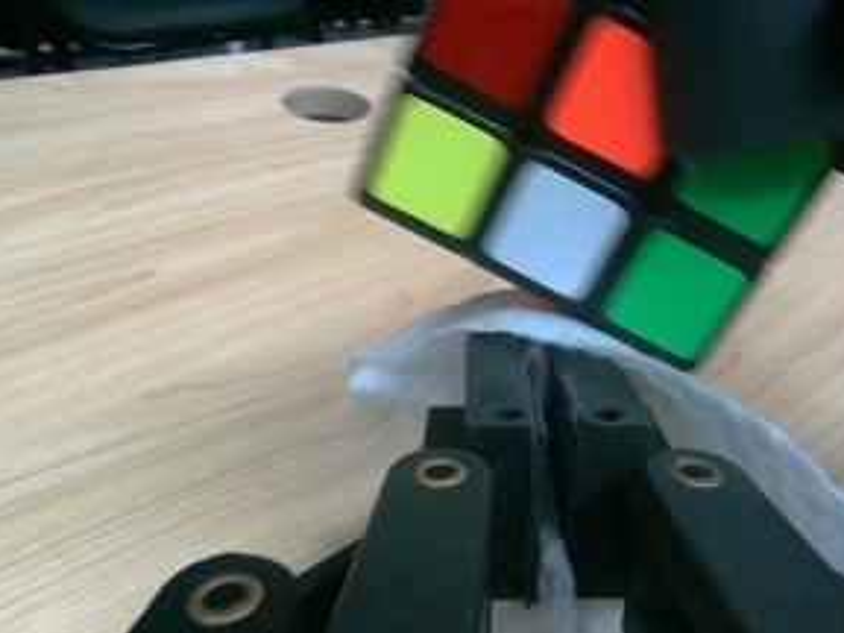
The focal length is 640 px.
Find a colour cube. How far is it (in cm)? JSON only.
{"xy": [520, 168], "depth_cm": 8.3}
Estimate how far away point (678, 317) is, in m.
0.088
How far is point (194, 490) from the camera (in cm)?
17.2
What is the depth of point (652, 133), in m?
0.079
